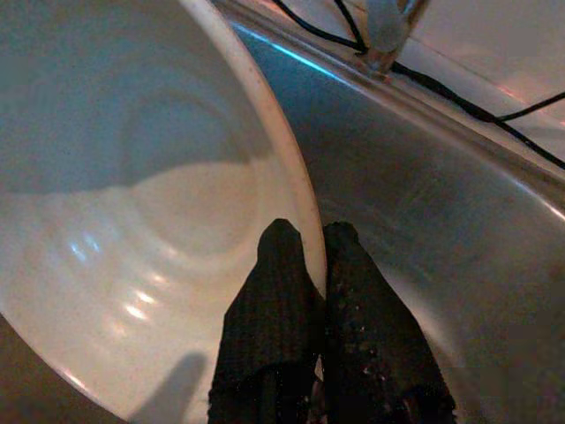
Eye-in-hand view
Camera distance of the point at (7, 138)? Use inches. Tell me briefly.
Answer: The depth of the point at (7, 138) is 5.2 inches.
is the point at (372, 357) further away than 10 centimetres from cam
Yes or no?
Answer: no
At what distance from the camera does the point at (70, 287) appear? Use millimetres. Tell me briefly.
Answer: Measured from the camera, the point at (70, 287) is 156 millimetres away.
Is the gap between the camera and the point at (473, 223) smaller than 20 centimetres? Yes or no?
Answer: no
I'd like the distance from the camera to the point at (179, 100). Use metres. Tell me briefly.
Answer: In camera coordinates, the point at (179, 100) has a depth of 0.115 metres.
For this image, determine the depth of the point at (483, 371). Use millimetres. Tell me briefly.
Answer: The point at (483, 371) is at a depth of 298 millimetres.
